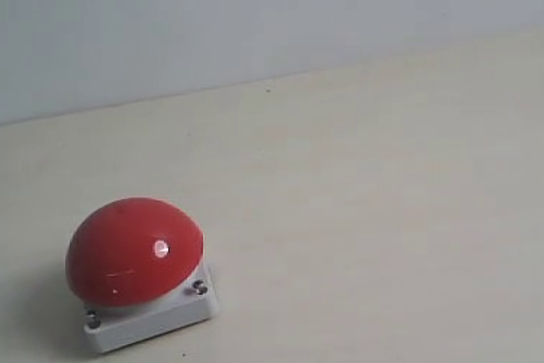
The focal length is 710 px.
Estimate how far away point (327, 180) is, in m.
0.574
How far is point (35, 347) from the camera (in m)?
0.486
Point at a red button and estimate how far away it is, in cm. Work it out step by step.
Location: (135, 247)
Opposite edges: (66, 256), (202, 246)
Apparent span = sqrt((202 - 66)^2 + (256 - 246)^2) = 136 px
True span ≈ 8.4 cm
Depth = focal length * true span / apparent span = 710 * 8.4 / 136 = 43.9 cm
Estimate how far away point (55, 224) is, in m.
0.583
